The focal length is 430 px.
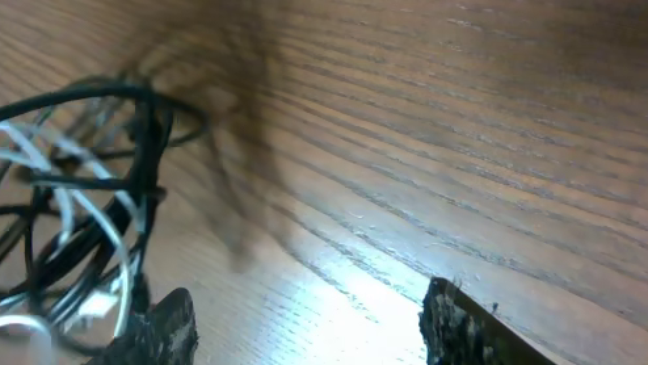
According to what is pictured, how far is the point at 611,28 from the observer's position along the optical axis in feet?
0.510

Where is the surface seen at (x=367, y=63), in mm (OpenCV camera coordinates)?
(20, -55, 196)

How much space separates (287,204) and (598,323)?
14.1 cm

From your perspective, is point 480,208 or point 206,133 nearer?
point 480,208

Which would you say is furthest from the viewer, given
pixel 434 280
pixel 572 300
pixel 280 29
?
pixel 280 29

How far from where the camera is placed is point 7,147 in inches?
13.30

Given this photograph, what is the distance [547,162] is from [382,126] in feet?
0.223

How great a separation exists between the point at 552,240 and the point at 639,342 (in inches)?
1.75

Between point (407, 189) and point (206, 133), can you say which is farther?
point (206, 133)

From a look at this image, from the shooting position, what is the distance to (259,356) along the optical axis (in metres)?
0.240

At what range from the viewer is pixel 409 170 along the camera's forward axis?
7.58 inches

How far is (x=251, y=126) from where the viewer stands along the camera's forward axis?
8.97 inches

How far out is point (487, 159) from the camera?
178 millimetres

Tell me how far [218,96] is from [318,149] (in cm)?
6.9

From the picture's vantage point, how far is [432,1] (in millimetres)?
181

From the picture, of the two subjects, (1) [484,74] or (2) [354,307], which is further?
(2) [354,307]

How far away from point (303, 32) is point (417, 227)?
10.9cm

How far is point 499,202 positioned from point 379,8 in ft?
0.324

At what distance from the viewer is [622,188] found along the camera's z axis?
0.159 m

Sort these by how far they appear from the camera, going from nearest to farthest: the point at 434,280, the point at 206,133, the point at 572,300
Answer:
1. the point at 572,300
2. the point at 434,280
3. the point at 206,133

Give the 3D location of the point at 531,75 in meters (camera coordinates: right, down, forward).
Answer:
(0.080, -0.042, 0.168)

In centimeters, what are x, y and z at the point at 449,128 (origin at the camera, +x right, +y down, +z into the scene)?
(5.3, -2.3, 18.3)

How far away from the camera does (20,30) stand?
0.316 meters
